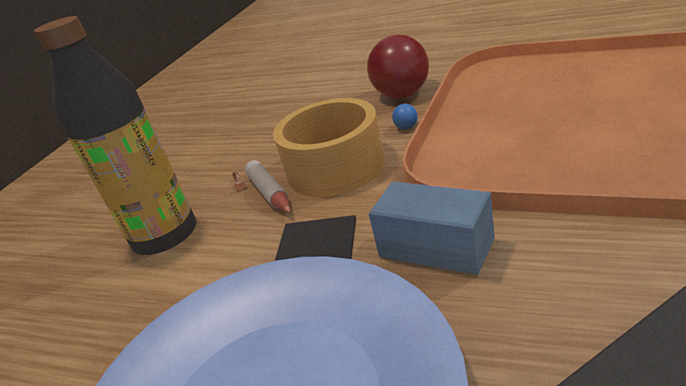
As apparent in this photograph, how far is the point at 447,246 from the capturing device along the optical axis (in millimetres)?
348

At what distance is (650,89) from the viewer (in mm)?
489

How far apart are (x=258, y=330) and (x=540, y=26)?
0.536 m

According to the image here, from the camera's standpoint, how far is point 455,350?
0.285 meters

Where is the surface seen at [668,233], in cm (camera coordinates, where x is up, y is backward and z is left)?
(-2.6, -34.5, -20.6)

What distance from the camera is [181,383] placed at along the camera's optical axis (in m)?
0.327

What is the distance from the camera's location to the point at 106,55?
0.777m

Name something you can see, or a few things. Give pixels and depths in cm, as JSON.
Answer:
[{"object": "ball", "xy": [404, 116], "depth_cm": 51.9}, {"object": "bottle", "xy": [115, 141], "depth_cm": 39.9}, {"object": "bolt", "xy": [238, 181], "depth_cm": 50.5}]

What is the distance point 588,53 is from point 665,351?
1.294 ft

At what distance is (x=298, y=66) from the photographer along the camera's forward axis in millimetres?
755

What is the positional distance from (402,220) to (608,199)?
14.0cm

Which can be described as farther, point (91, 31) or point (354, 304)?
point (91, 31)

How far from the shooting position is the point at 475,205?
345 mm

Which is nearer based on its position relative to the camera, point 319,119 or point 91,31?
point 319,119

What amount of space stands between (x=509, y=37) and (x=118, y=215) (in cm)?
50.0

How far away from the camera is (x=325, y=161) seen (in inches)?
17.64

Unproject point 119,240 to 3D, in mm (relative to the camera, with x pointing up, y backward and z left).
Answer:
(-43, -484, 200)

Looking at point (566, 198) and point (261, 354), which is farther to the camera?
point (566, 198)
